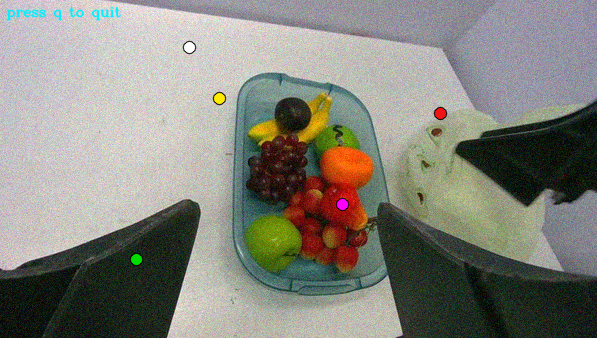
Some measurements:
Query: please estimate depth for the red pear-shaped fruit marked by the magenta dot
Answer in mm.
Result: 427 mm
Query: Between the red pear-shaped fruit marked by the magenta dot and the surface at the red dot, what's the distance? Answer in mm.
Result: 515 mm
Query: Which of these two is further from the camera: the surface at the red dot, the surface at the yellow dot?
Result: The surface at the red dot
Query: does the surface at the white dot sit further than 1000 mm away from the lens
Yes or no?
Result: No
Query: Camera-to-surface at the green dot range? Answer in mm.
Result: 94 mm
